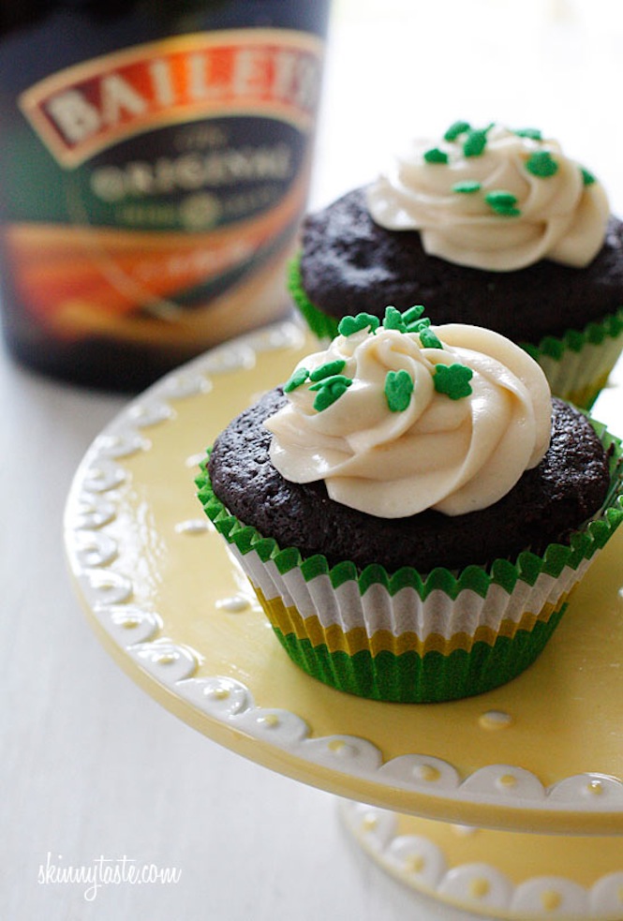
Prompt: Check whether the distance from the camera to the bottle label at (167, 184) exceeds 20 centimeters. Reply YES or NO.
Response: YES.

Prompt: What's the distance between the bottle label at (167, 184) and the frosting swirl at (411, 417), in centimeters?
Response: That's roughly 14.8 centimeters.

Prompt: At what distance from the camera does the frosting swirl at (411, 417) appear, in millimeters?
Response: 319 millimeters.

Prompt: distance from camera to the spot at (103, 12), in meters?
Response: I'd estimate 0.413 meters.

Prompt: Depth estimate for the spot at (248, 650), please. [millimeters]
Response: Depth: 346 millimeters.

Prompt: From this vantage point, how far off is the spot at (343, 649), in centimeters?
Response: Its depth is about 33.5 centimeters.

